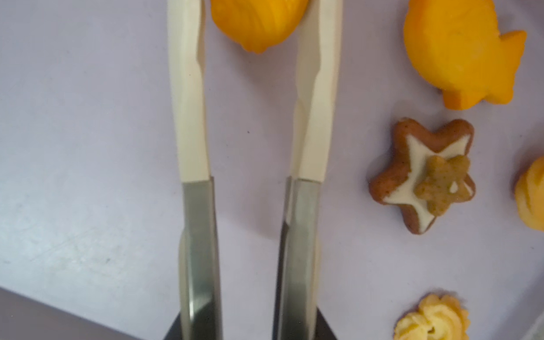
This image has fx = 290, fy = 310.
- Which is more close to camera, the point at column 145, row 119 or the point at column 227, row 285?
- The point at column 145, row 119
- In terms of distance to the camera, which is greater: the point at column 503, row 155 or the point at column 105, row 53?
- The point at column 503, row 155
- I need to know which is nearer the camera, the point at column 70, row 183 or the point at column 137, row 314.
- The point at column 70, row 183
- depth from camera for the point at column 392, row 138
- 0.137 m
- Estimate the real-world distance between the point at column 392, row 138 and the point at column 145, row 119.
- 0.107 m
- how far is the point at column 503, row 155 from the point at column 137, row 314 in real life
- 0.189 m
